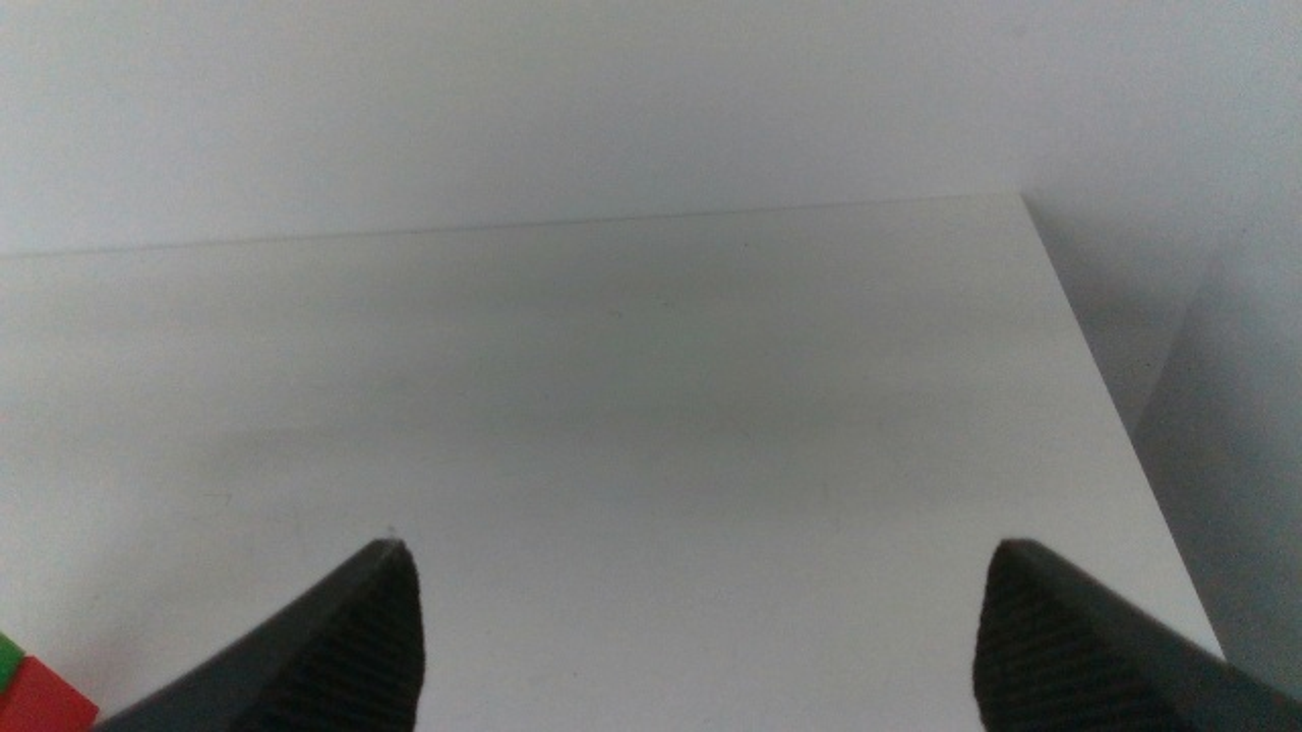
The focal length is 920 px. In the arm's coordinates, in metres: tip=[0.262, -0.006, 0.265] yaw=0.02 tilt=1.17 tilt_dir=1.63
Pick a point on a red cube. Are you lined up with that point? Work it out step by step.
Red cube: pixel (45, 698)
Spot straight below the gripper: below the image
Offset right in the image ≈ -0.259 m
Offset up in the image ≈ 0.106 m
Image right, in the arm's axes = (cos(yaw), sin(yaw)) = (cos(0.02), sin(0.02)) = (1.000, 0.020)
Image up, in the arm's axes = (-sin(yaw), cos(yaw)) = (-0.020, 1.000)
Move = offset right * image right + offset up * image up = -0.259 * (1.000, 0.020) + 0.106 * (-0.020, 1.000) = (-0.261, 0.101) m
Goal = tip + move = (0.262, -0.006) + (-0.261, 0.101) = (0.001, 0.095) m
Distance to move = sqrt((-0.261)^2 + 0.101^2) = 0.280 m
Lined up (within 0.02 m)? 0.280 >= 0.02, so no
